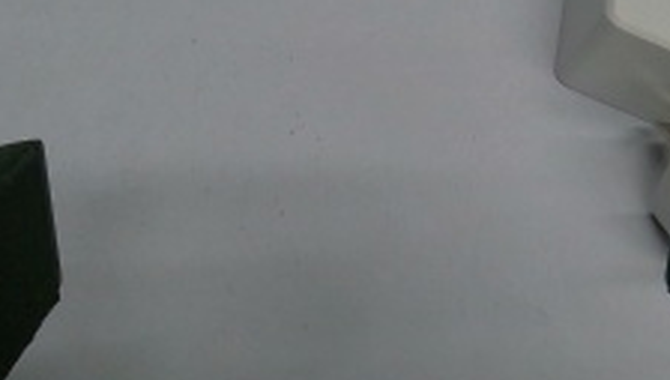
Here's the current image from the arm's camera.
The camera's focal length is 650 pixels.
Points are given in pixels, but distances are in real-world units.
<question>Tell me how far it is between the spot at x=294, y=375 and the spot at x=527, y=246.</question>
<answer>I get 6.3 cm.</answer>
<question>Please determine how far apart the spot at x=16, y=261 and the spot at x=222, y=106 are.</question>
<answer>7.6 cm</answer>
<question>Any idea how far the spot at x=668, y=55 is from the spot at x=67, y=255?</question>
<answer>Somewhere around 15.1 cm.</answer>
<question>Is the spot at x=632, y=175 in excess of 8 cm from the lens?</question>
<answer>yes</answer>
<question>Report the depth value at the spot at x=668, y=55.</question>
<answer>Close to 16.6 cm.</answer>
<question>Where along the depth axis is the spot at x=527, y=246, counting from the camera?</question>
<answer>Somewhere near 15.1 cm.</answer>
